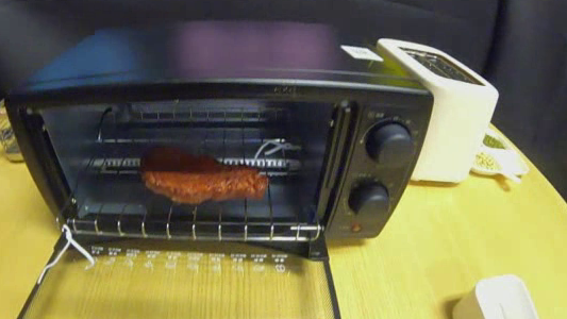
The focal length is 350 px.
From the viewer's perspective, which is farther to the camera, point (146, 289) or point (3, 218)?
point (3, 218)

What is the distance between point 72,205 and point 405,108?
307 mm

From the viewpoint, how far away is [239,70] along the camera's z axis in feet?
0.80

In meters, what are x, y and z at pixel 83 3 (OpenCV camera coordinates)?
(-0.391, -0.401, 0.584)

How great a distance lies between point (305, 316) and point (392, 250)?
13.3cm

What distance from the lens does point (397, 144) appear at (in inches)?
10.02

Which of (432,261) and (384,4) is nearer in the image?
(432,261)

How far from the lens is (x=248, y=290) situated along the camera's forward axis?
28.3cm

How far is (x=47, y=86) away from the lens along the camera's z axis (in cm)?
21.6

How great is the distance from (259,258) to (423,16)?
83.2 centimetres

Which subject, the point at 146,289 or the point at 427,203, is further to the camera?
the point at 427,203

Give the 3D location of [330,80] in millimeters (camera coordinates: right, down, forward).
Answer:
(35, -64, 242)

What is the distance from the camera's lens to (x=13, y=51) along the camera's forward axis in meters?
0.58

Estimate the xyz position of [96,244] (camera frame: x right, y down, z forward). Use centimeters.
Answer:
(-17.6, 9.2, 28.8)

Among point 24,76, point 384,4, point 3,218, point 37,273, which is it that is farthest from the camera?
point 384,4

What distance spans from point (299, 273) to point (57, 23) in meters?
0.73

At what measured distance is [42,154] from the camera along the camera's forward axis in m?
0.24

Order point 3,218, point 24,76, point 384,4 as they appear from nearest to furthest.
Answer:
point 3,218
point 24,76
point 384,4

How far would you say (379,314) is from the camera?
280 mm

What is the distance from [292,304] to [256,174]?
132mm

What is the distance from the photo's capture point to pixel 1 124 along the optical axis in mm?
476

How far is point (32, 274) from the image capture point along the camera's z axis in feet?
0.84

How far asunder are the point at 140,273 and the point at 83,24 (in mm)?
639
